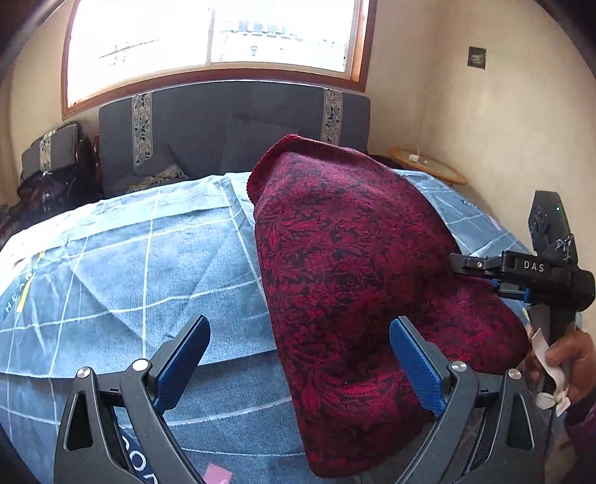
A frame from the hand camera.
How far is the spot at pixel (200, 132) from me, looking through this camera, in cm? 96.1 centimetres
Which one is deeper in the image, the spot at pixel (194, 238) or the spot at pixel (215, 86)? The spot at pixel (215, 86)
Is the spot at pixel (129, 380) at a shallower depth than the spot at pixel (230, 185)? Yes
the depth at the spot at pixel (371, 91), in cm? 126.0 centimetres
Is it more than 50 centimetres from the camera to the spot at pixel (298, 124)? Yes
